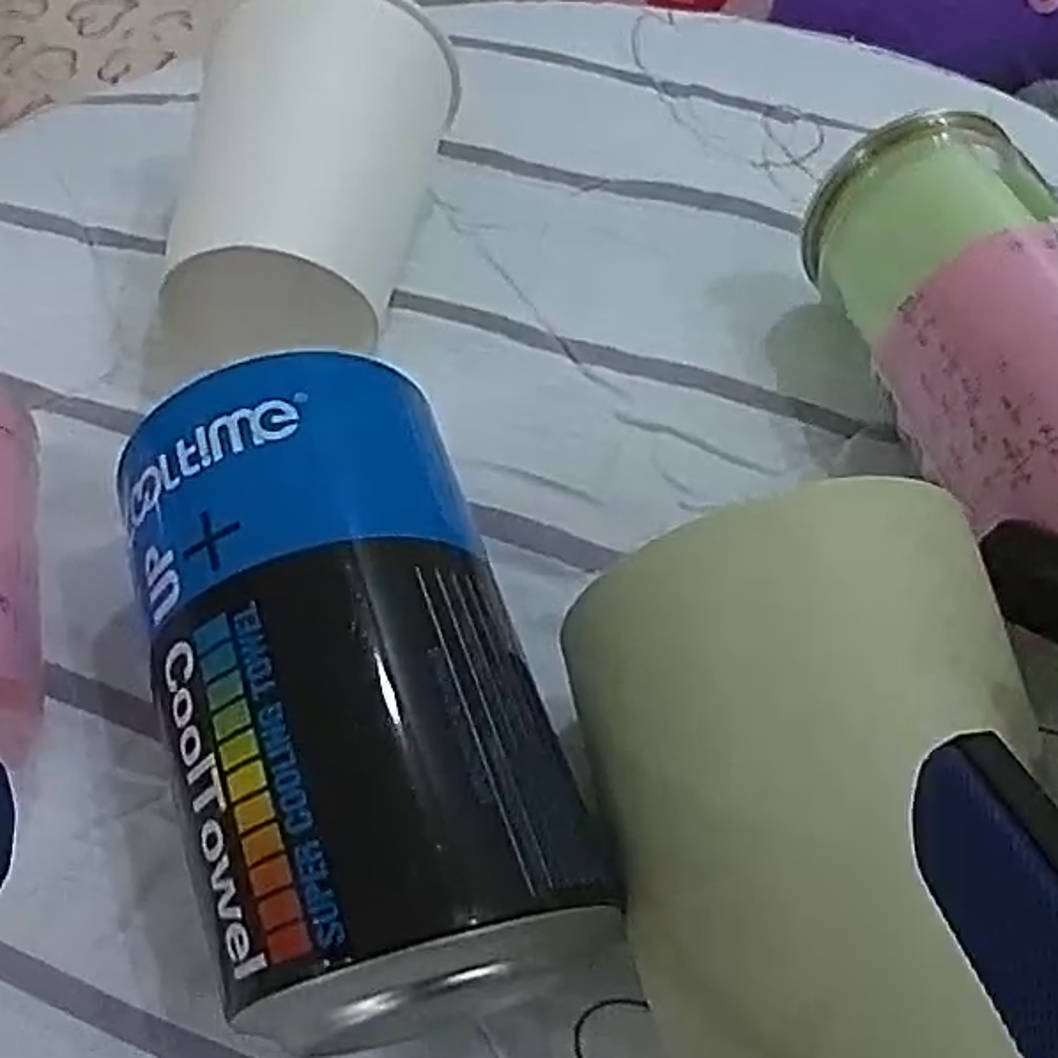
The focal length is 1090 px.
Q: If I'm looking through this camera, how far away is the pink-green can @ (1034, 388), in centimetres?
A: Around 20.1 centimetres.
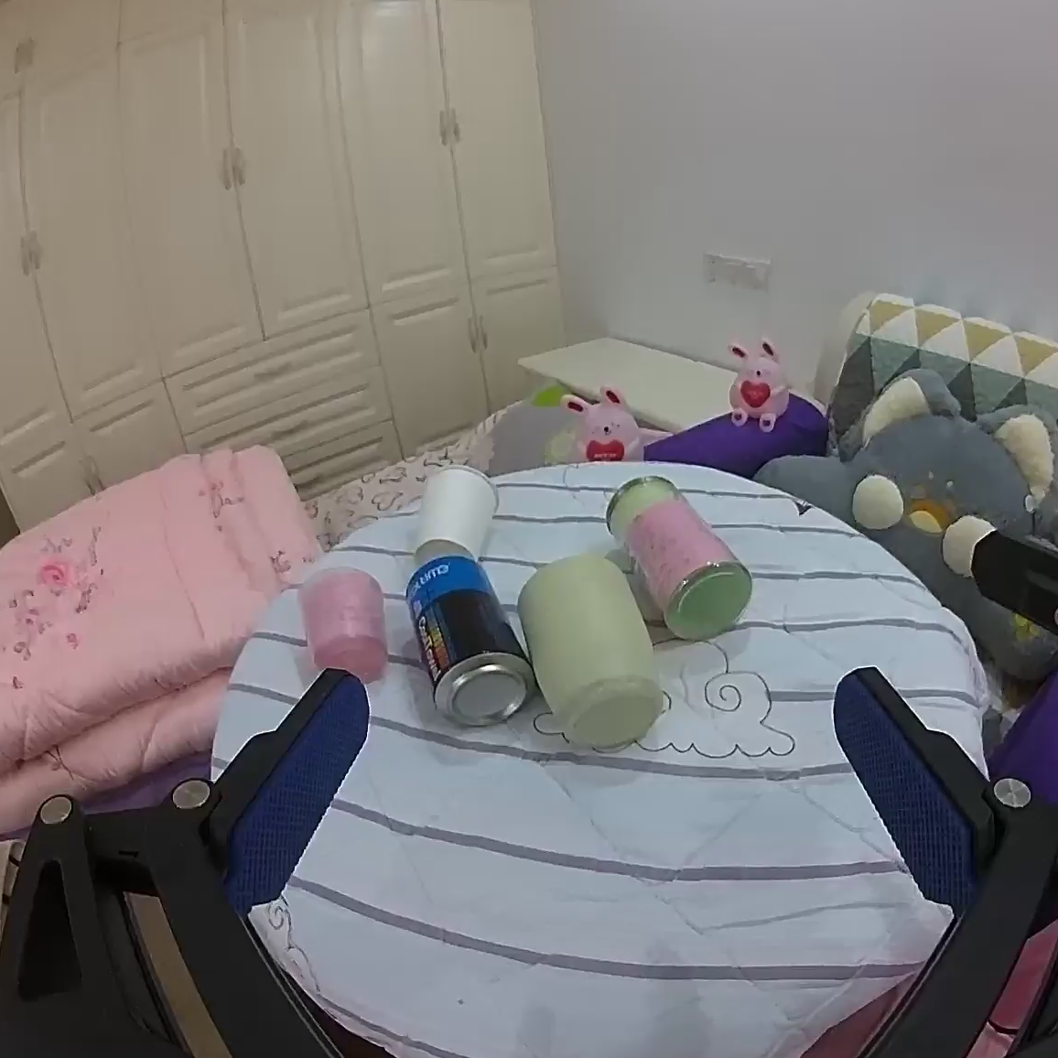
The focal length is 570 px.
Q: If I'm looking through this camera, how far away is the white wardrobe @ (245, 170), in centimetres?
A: Around 133.9 centimetres.
